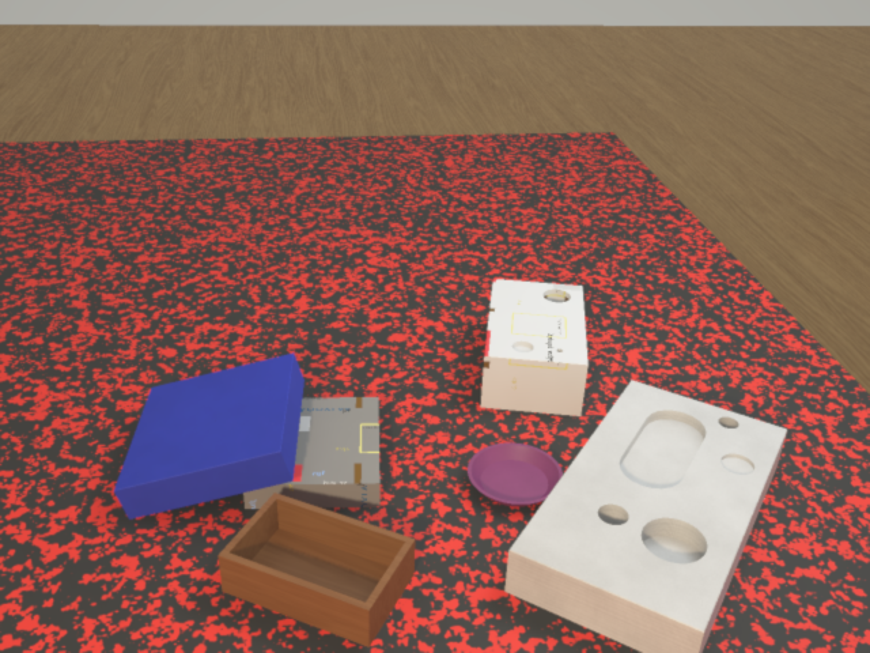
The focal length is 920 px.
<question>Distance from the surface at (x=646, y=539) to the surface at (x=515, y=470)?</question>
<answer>104 millimeters.</answer>
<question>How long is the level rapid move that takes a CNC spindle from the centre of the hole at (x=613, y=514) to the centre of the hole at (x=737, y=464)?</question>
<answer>98 millimeters.</answer>
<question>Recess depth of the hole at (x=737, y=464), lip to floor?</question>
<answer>3 millimeters.</answer>
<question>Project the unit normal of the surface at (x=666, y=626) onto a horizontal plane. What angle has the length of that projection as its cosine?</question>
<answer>0°.</answer>
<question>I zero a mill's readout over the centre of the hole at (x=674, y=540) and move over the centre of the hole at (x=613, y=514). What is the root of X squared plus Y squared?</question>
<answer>36 millimeters.</answer>
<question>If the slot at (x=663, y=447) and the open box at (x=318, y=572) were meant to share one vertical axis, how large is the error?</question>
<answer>227 millimeters.</answer>
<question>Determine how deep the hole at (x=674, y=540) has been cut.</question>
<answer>14 millimeters.</answer>
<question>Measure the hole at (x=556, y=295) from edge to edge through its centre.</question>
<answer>22 millimeters.</answer>
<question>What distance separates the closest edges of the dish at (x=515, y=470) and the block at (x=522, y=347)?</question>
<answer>52 millimeters.</answer>
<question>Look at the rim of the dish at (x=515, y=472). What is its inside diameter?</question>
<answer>56 millimeters.</answer>
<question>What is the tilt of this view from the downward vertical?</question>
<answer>60°.</answer>
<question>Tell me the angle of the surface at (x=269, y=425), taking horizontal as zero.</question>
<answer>16°.</answer>
